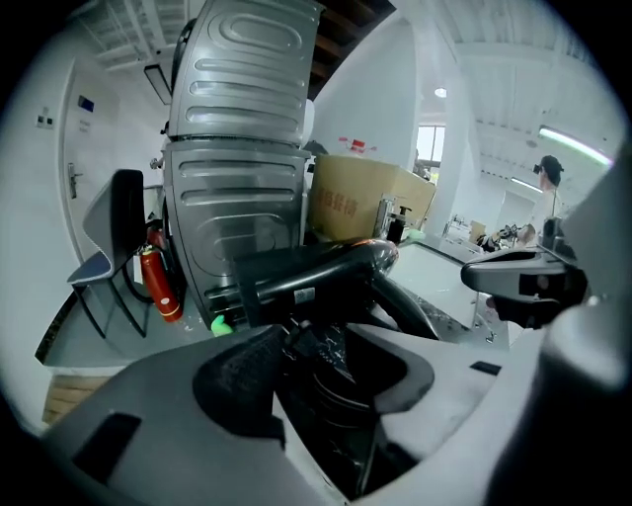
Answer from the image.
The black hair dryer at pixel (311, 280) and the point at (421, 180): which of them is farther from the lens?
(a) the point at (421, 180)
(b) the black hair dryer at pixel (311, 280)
(a)
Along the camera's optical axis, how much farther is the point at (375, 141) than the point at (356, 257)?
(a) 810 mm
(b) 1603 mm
(a)
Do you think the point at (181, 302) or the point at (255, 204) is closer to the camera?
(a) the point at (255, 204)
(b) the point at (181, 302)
(a)
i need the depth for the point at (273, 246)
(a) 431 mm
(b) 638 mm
(b)
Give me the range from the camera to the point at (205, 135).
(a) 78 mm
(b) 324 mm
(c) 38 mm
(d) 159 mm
(b)
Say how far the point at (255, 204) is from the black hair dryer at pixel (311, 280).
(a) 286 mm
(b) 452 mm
(b)
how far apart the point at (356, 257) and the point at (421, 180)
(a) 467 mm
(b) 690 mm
(b)
